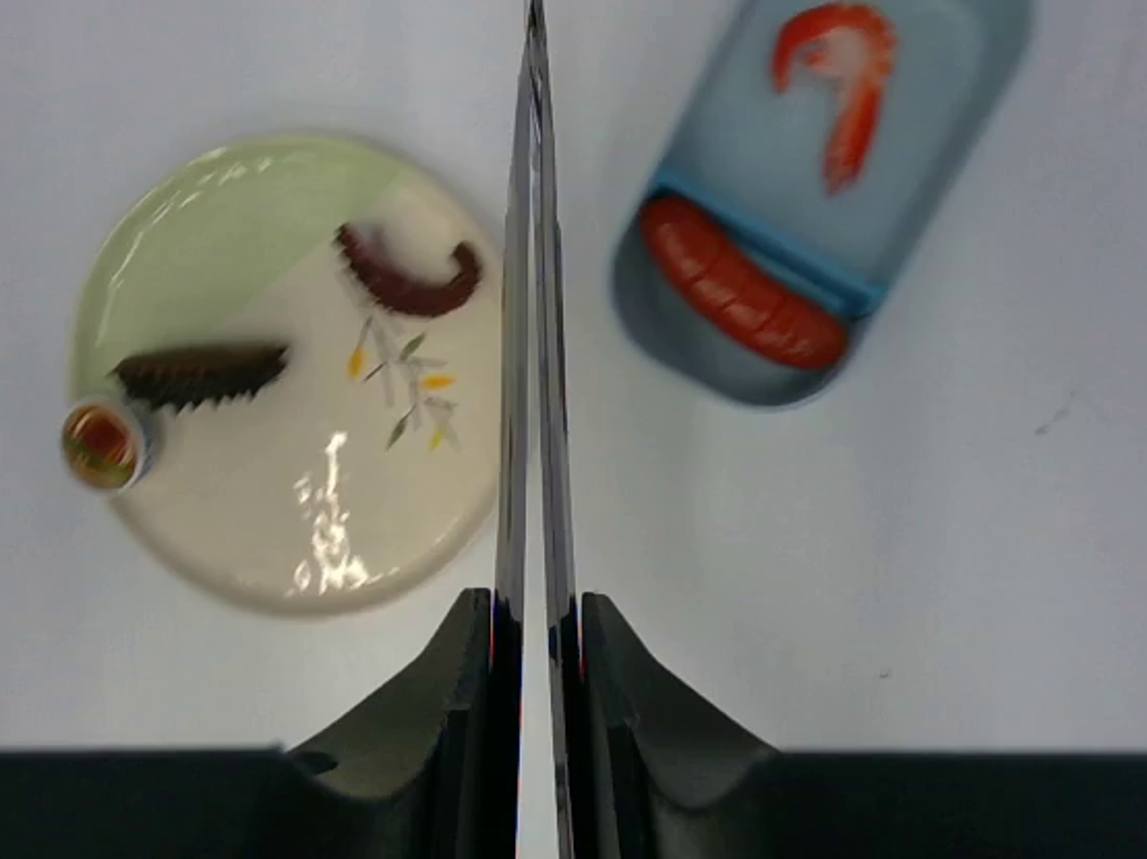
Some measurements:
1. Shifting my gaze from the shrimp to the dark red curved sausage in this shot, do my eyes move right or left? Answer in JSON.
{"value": "left"}
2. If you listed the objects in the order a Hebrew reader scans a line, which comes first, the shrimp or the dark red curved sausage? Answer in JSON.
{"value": "the shrimp"}
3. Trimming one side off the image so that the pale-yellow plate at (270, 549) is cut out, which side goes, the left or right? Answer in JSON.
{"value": "left"}
